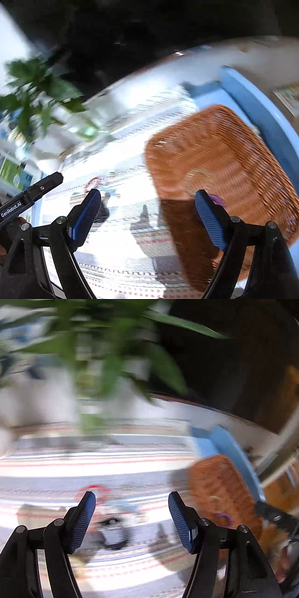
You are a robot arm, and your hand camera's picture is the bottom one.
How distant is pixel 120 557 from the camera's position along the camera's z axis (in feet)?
0.691

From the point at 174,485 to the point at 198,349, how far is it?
0.323m

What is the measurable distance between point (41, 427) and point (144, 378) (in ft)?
1.100

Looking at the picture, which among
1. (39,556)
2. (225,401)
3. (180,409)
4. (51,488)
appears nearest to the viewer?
(39,556)

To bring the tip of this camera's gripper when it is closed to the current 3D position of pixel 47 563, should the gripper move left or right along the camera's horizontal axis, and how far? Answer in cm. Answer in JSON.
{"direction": "left", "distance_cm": 2.5}

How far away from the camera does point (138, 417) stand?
1.481ft

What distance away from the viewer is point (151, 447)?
0.416 m

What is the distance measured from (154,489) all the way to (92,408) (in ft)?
0.759

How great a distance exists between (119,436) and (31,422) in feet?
0.954

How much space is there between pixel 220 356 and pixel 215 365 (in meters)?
0.024

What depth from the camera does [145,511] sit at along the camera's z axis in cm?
29.3

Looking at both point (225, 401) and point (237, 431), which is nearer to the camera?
point (225, 401)

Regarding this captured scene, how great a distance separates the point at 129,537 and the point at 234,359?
0.449 m

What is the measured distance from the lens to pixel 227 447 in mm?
477

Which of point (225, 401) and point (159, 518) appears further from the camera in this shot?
point (225, 401)

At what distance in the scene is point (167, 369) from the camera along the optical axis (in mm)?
202

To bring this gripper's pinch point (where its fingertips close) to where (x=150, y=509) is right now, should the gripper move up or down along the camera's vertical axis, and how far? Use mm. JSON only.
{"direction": "down", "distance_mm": 94}

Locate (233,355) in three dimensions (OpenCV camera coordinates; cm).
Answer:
(19.4, -20.9, 22.4)

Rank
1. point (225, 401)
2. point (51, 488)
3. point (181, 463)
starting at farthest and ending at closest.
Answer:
point (181, 463), point (225, 401), point (51, 488)

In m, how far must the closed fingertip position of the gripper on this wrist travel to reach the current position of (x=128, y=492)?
0.192

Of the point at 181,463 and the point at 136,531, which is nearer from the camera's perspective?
the point at 136,531

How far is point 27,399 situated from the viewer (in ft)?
0.869

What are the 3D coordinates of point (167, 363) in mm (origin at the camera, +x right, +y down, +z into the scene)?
(32, -137, 200)

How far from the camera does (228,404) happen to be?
1.138 feet

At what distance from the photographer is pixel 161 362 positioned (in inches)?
7.71

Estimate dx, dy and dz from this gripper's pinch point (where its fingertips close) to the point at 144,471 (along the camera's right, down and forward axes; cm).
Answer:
(0.3, 1.6, 23.1)

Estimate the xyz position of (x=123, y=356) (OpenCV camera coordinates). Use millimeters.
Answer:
(-36, -146, 188)
